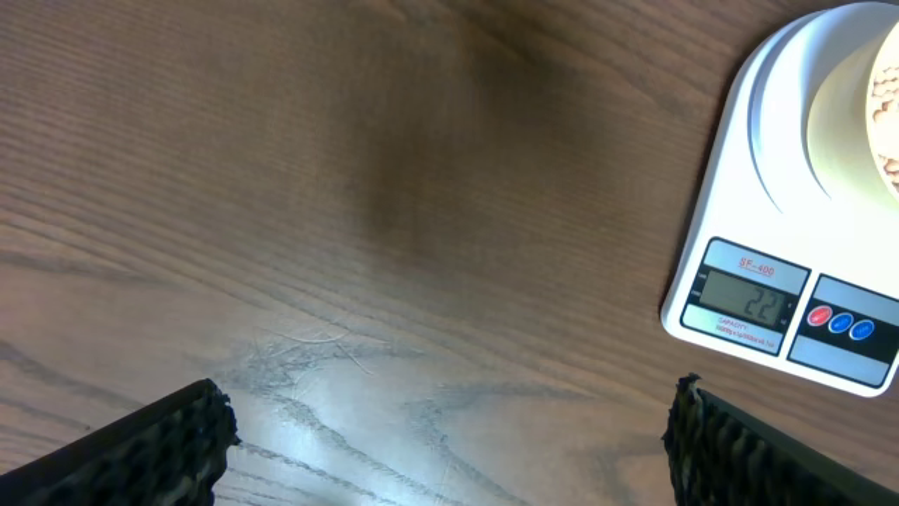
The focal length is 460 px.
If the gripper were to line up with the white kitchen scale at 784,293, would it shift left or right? right
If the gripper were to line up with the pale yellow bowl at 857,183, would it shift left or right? right
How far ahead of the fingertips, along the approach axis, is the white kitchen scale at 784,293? 16 cm
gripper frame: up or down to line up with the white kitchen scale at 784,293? down
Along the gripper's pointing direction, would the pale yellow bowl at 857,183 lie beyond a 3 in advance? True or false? true
